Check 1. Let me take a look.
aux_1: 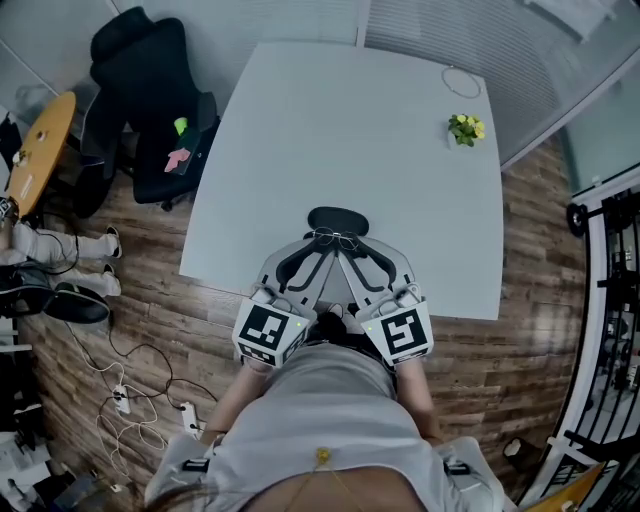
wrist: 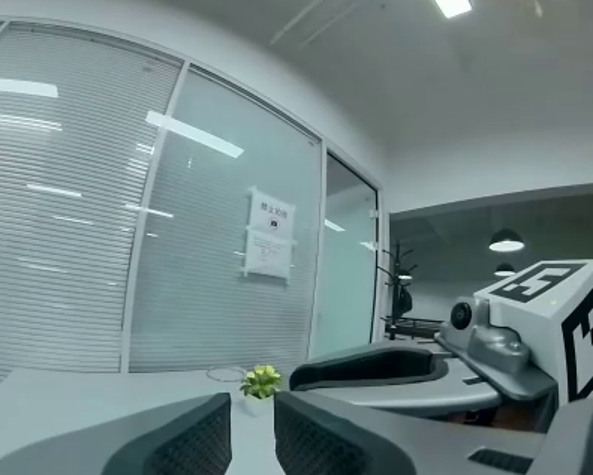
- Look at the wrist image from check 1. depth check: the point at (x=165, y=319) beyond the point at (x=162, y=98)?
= no
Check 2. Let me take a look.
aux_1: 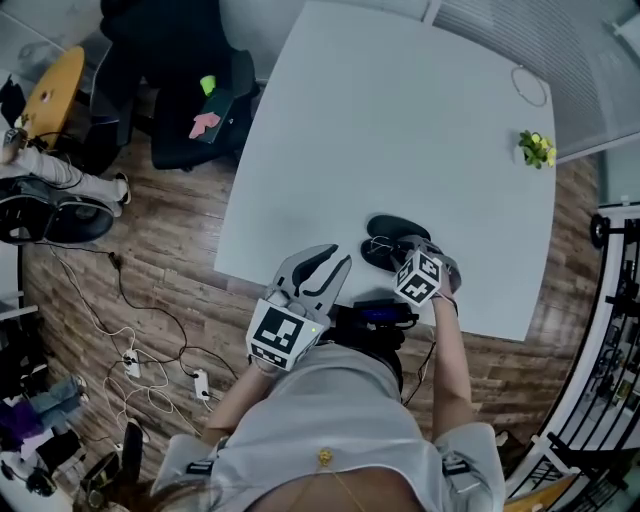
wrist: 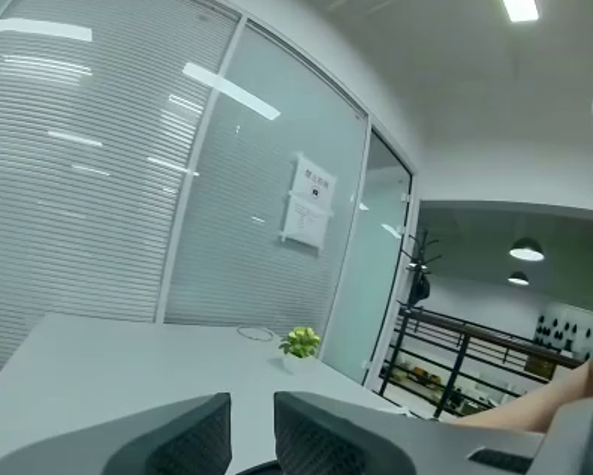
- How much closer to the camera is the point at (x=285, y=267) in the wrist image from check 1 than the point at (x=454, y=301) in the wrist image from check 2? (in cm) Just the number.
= 135.3
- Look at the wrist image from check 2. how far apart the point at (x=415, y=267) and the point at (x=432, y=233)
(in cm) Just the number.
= 124.2
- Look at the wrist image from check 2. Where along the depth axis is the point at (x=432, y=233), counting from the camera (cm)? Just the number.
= 293.7
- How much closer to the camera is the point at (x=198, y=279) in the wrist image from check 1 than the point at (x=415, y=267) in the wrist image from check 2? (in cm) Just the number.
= 105.8
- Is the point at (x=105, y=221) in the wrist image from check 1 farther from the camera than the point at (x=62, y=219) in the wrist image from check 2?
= yes
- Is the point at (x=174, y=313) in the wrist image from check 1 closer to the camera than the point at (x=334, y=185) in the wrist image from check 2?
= yes
